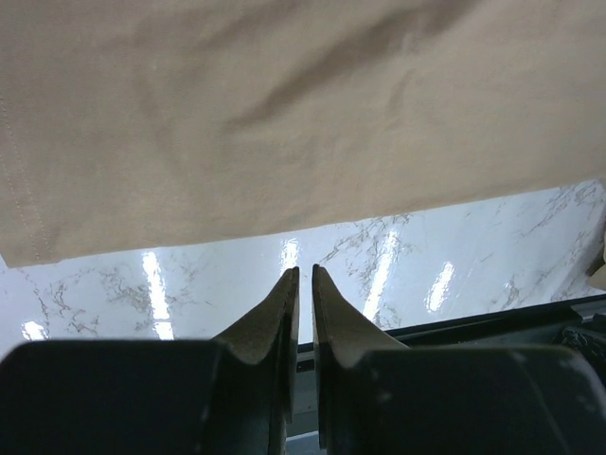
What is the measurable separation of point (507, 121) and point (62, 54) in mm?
244

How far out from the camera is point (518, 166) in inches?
10.24

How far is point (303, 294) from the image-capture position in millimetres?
283

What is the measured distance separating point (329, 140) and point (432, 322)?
0.23 m

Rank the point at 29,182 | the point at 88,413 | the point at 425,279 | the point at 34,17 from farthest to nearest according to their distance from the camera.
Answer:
the point at 425,279
the point at 29,182
the point at 34,17
the point at 88,413

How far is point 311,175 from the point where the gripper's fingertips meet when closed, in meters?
0.09

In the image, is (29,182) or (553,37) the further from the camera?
(553,37)

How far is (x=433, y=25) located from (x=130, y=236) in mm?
199

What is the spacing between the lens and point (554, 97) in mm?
233

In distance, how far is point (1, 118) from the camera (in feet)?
0.53

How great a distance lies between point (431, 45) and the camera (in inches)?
7.56

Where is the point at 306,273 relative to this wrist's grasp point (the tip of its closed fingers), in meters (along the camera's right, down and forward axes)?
(0.000, 0.014, 0.121)

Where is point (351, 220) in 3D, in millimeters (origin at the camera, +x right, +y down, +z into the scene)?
(29, -6, 250)

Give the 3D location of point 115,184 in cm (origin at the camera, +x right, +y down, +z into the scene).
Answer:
(-10.0, -2.3, 19.2)

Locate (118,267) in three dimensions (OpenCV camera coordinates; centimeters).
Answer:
(-11.5, 2.4, 22.4)

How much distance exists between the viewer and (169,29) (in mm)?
158

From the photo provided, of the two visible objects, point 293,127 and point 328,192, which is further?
point 328,192

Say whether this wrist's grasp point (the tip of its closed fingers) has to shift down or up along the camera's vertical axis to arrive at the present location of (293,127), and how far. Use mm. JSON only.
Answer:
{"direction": "up", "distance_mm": 73}

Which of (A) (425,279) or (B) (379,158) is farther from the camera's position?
(A) (425,279)

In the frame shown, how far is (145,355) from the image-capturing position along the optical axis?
0.03 metres

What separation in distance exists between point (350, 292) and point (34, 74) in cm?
23.6

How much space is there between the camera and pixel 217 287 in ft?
0.84

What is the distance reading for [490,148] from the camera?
24.4 cm

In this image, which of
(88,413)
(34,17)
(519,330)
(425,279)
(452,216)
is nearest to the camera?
(88,413)

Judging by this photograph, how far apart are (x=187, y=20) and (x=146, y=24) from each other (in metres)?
0.02

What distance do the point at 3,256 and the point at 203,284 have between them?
0.358 feet

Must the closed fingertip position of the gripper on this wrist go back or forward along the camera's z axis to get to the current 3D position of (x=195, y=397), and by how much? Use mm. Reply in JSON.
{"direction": "back", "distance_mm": 114}
